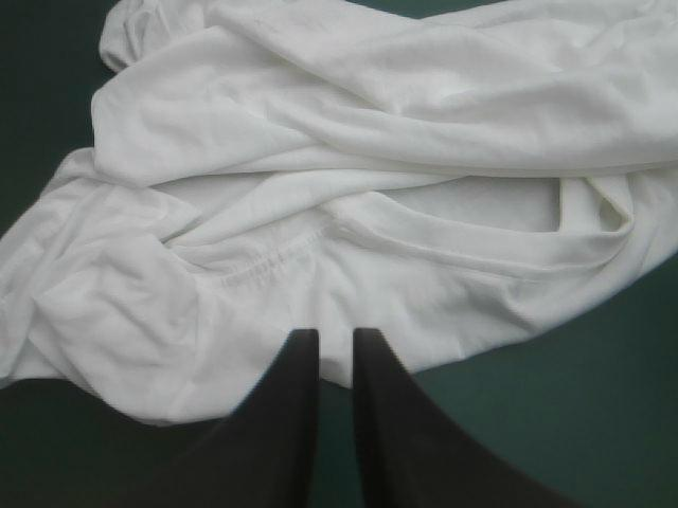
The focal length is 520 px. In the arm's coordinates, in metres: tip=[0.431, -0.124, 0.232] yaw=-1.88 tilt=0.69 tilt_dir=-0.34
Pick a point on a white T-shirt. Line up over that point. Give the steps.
White T-shirt: pixel (371, 160)
Where the gripper would land: (334, 387)
Gap right in the image ≈ 0.023 m
Gap up in the image ≈ 0.119 m
Image right, in the arm's axes = (cos(yaw), sin(yaw)) = (cos(-1.88), sin(-1.88)) = (-0.304, -0.953)
Image up, in the arm's axes = (-sin(yaw), cos(yaw)) = (0.953, -0.304)
Move = gap right × image right + gap up × image up = 0.023 × (-0.304, -0.953) + 0.119 × (0.953, -0.304) = (0.106, -0.058) m
Target = tip + move = (0.431, -0.124) + (0.106, -0.058) = (0.537, -0.182) m
Length of the move = √(0.106² + (-0.058)²) = 0.121 m
Lined up before moving (within 0.02 m)? 0.121 ≥ 0.02, so no
